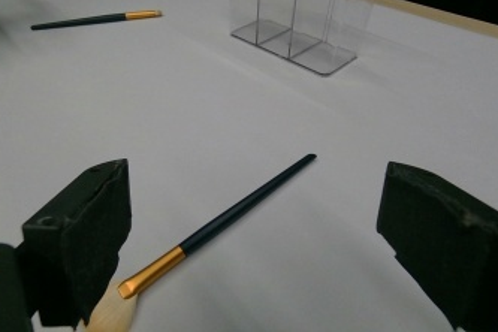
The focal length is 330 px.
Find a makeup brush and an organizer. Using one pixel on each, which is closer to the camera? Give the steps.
Makeup brush: pixel (111, 316), depth ~ 14.7 cm
Organizer: pixel (301, 12), depth ~ 27.1 cm
Comparison: 14.7 < 27.1
Answer: makeup brush
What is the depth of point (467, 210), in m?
0.068
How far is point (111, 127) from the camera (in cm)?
24.8
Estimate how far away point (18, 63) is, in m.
0.323
